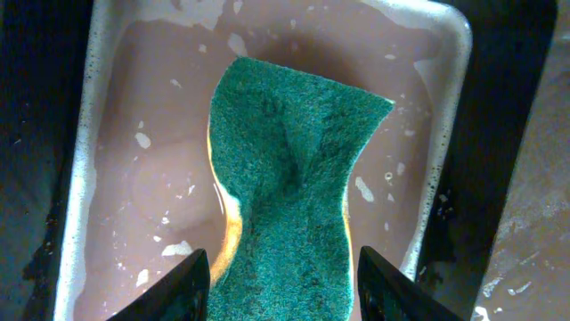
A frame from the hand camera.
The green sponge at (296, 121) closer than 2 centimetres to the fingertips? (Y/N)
N
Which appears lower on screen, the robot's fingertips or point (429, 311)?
point (429, 311)
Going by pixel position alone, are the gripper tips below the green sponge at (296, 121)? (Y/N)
Y
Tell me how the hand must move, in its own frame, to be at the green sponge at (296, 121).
right by 0.5 centimetres, up by 3.6 centimetres and forward by 3.7 centimetres
